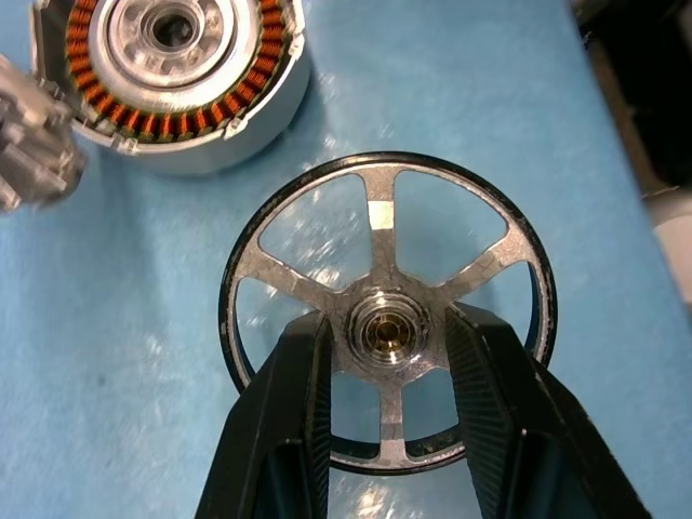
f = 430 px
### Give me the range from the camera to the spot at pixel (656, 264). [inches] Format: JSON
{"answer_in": 6.3}

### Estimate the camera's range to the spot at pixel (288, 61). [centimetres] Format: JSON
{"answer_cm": 13.8}

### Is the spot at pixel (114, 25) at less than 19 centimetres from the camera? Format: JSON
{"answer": true}

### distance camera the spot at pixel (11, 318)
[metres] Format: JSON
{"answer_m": 0.156}

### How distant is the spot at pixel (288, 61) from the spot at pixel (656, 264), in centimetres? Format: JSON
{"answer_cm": 15.4}

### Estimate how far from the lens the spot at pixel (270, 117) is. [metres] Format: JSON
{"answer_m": 0.139}

